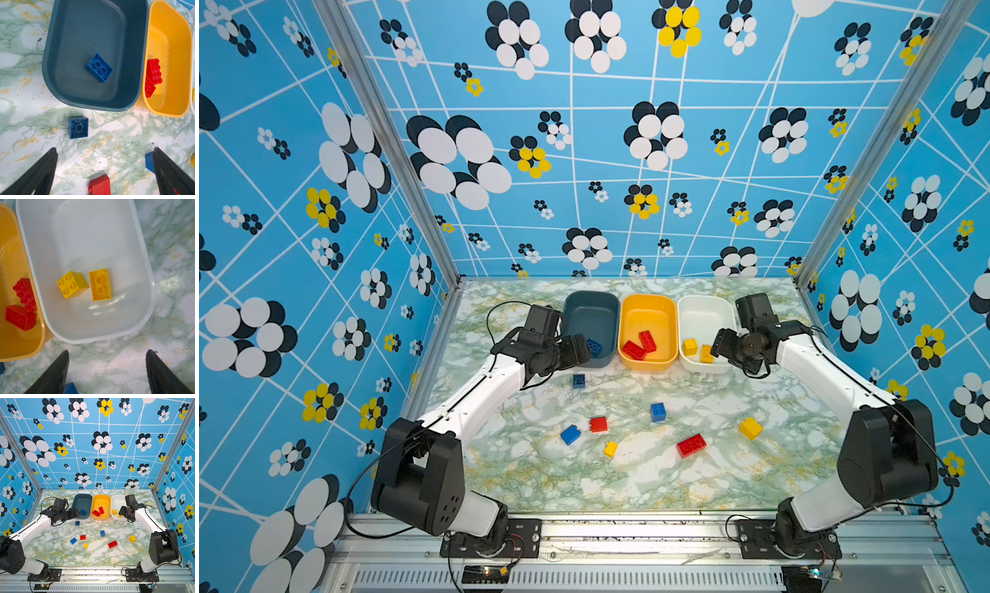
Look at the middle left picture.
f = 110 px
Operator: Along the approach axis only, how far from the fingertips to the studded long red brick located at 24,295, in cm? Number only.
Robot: 14.3
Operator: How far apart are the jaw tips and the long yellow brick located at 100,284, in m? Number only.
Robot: 0.111
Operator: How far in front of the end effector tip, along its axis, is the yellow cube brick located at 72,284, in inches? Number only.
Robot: 3.9
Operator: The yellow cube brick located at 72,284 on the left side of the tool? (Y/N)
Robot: Y.
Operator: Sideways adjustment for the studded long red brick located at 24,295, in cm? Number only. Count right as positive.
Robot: -16.9
